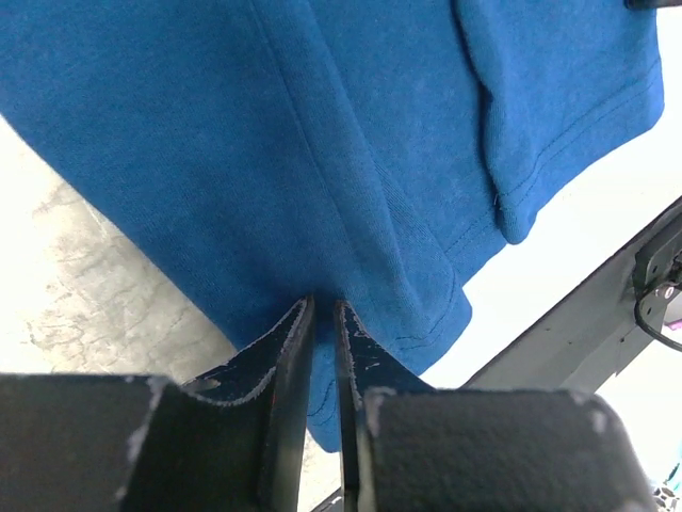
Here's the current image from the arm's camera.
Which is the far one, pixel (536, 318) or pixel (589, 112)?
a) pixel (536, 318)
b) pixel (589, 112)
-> a)
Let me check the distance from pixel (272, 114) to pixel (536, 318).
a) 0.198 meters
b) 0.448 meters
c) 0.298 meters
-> a)
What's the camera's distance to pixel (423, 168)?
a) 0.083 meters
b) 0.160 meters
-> b)
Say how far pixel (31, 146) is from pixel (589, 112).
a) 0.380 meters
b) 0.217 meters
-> b)
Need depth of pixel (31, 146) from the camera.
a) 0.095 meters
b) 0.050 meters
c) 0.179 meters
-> a)
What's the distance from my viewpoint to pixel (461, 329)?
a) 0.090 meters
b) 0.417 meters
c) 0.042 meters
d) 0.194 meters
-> d)
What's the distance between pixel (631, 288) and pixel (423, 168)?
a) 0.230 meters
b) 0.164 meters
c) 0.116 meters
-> a)
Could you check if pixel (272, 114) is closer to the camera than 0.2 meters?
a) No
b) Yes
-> b)
